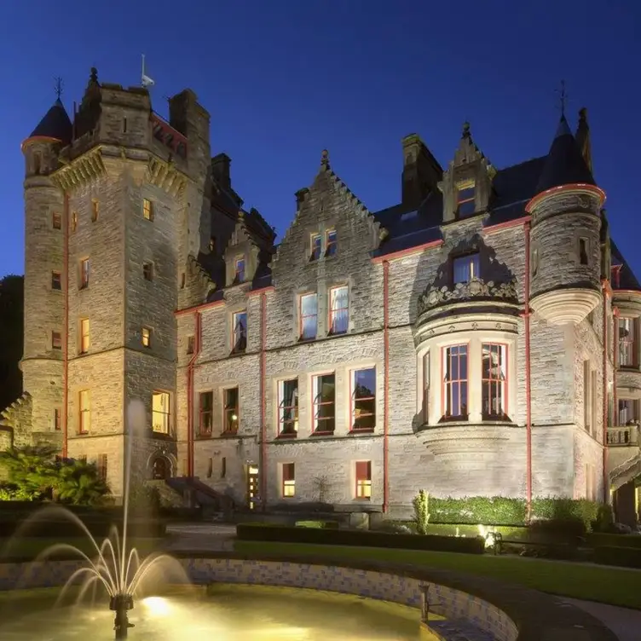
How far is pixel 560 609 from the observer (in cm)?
988

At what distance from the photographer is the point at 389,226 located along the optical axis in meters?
32.7

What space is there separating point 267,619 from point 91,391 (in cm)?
2497

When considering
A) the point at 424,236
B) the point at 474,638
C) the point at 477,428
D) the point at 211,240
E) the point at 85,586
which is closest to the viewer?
the point at 474,638

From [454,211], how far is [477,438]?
31.4 ft

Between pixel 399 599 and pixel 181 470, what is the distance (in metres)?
24.4

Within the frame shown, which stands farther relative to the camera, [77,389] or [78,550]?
[77,389]

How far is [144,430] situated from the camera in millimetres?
34469

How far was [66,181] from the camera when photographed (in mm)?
37719

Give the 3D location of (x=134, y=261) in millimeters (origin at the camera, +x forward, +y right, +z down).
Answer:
(35344, -9901, -3149)

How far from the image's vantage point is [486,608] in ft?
36.8

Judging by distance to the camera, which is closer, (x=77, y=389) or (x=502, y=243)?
(x=502, y=243)

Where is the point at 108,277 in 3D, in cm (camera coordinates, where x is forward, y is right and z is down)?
(3541, -1128, -229)

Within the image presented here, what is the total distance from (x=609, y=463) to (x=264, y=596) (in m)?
20.6

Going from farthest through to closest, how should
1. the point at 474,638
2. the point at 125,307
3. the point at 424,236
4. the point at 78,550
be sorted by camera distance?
the point at 125,307 > the point at 424,236 > the point at 78,550 > the point at 474,638

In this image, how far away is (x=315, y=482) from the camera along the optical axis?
30.5m

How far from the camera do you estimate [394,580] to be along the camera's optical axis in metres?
14.0

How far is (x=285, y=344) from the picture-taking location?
3272 cm

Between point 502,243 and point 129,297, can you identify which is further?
point 129,297

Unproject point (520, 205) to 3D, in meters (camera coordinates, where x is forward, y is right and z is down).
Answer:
(26.67, 8.02, -4.60)

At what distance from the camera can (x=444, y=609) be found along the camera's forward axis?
40.9 ft

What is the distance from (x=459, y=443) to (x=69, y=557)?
46.2 feet

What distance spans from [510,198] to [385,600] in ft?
61.7
